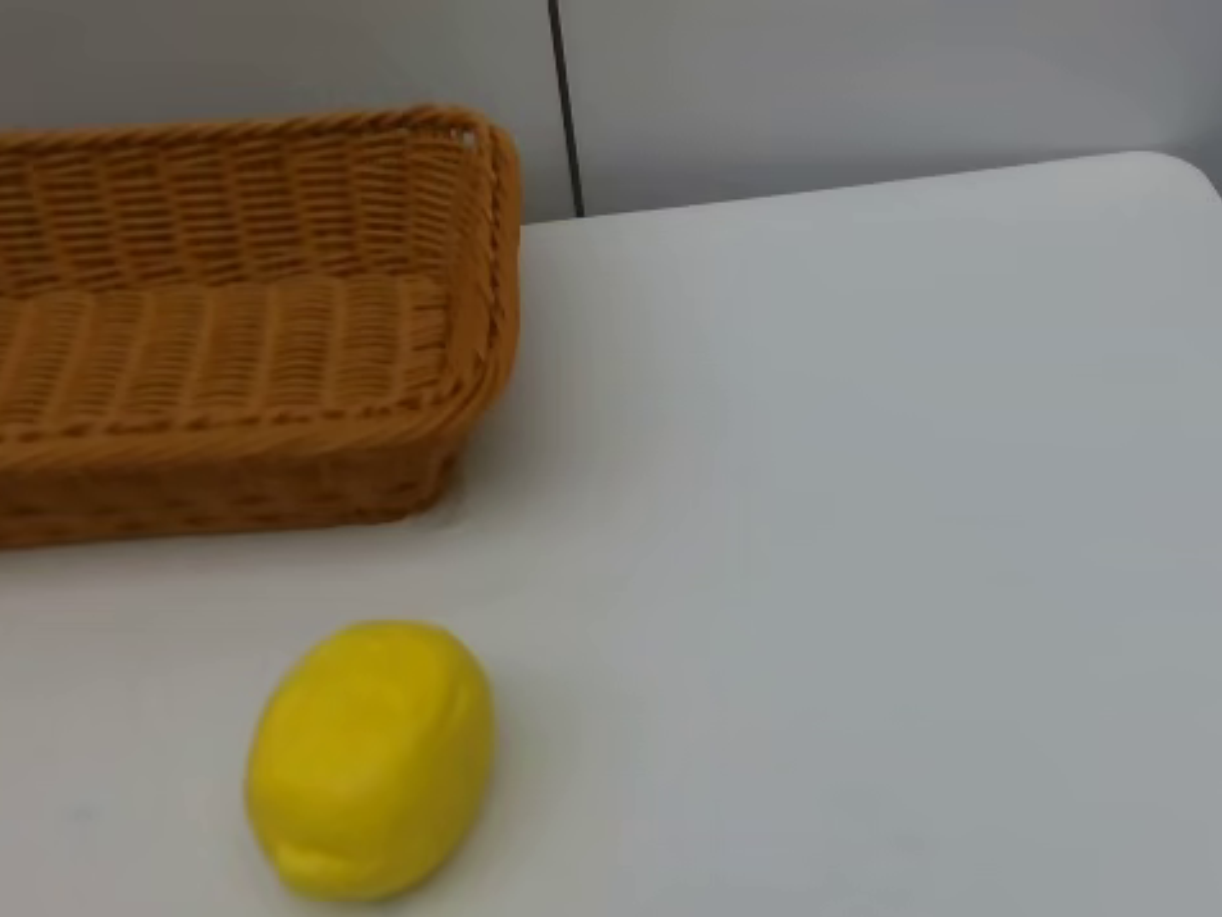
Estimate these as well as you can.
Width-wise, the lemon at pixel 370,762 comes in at 2.6 inches.
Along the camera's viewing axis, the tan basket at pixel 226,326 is 24.4 inches out.
